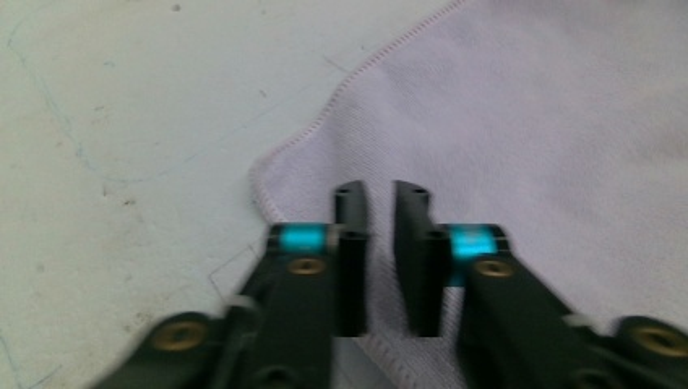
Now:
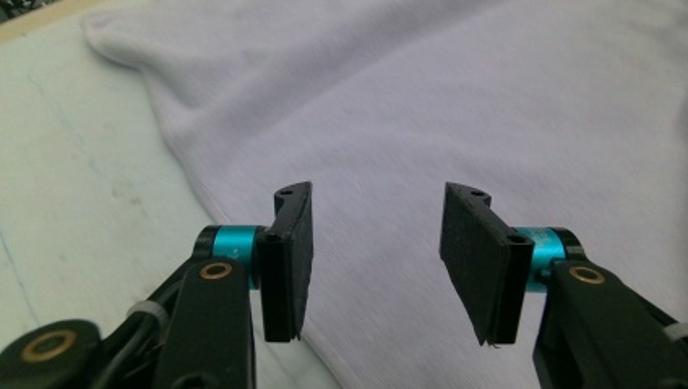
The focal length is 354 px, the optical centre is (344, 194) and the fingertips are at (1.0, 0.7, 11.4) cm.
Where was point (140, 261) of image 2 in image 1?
[132, 278]
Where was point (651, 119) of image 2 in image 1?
out of view
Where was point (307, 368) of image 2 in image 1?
out of view
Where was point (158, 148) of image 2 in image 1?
[158, 139]
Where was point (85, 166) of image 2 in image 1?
[71, 155]
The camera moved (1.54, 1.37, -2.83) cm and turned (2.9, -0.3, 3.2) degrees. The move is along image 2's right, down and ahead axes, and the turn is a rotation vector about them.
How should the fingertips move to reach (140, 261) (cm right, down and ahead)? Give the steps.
Same point in image 1: (132, 278)
Lens distortion: small
Corrected for the turn = (132, 278) rotated by (-2.9, 0.3, -3.2) degrees = (137, 309)
Parallax in y = 309 - 261 = 48 px
Pixels from centre = 309 - 194 = 115 px
Depth = (focal length * move down - pixels from centre * move ahead) / parallax = (354 * 1.37 - 115 * (-2.83)) / 48 = (484.98 - (-325.45)) / 48 = 810.43 / 48 = 16.9 cm
Right of the camera = (x - centre x) * depth / focal length = (140 - 344) * 16.9 / 354 = -9.7 cm
Down from the camera = (y - centre y) * depth / focal length = (261 - 194) * 16.9 / 354 = 3.2 cm
From the fingertips = (right, down, depth) - fingertips = (-9.7, 3.2, 16.9) - (1.0, 0.7, 11.4) = (-10.7, 2.5, 5.5) cm
Between the fingers? no
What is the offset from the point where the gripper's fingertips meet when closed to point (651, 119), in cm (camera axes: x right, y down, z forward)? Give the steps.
Same point in image 1: out of view, so can't triangulate
Depth by eye ≈ 20.0 cm
Right of the camera ≈ 17.6 cm
Down from the camera ≈ -4.3 cm
From the fingertips = (right, down, depth) - fingertips = (17.6, -4.3, 20.0) - (1.0, 0.7, 11.4) = (16.6, -5.0, 8.6) cm
Between the fingers? no
